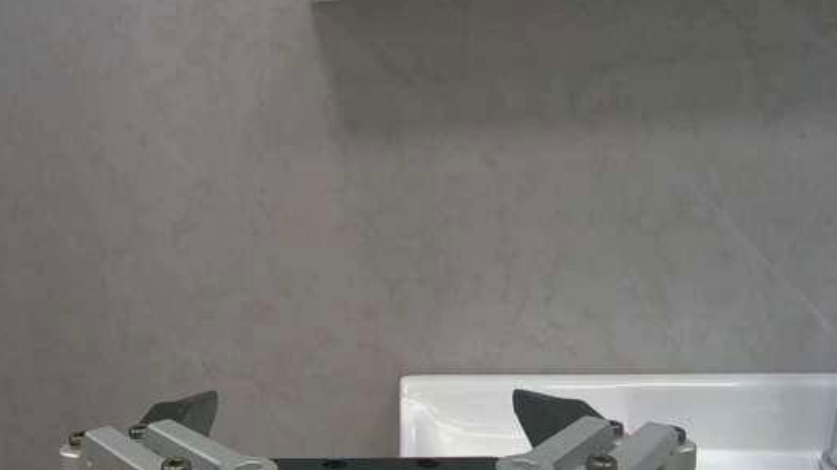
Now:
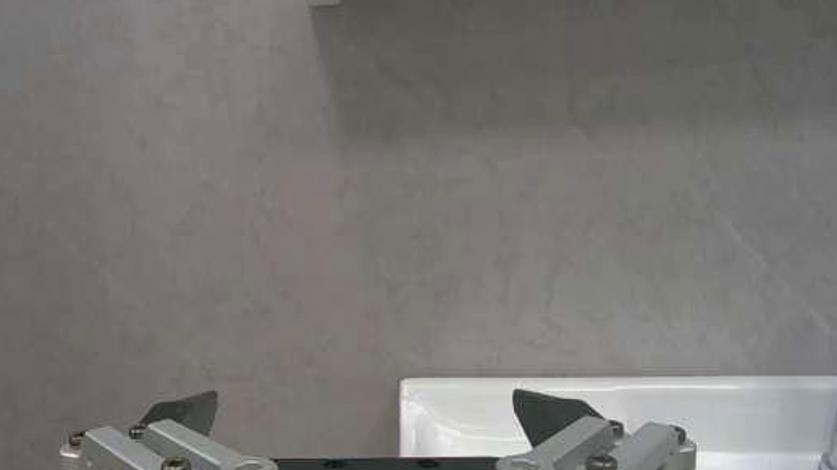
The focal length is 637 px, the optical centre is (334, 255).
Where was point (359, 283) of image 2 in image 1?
[359, 281]
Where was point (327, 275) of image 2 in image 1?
[327, 272]
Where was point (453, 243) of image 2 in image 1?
[453, 240]
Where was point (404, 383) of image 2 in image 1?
[405, 381]
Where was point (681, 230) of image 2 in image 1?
[681, 227]
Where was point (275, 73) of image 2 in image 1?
[275, 70]
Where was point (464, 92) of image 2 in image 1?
[465, 90]
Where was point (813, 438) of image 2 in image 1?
[813, 436]
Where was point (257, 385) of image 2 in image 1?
[257, 383]
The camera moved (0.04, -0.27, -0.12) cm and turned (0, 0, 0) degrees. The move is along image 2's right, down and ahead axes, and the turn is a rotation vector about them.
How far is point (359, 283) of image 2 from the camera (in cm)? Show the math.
Same point in image 1: (359, 281)
Lens distortion: small
With the camera's turn undone = (359, 281) rotated by (0, 0, 0) degrees = (359, 281)
Parallax in y = 281 - 283 = -2 px, too small to triangulate
Depth ≈ 63.9 cm
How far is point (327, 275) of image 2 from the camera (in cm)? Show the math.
Same point in image 1: (327, 272)
Lens distortion: small
With the camera's turn undone = (327, 272) rotated by (0, 0, 0) degrees = (327, 272)
Parallax in y = 272 - 275 = -3 px, too small to triangulate
Depth ≈ 64.1 cm
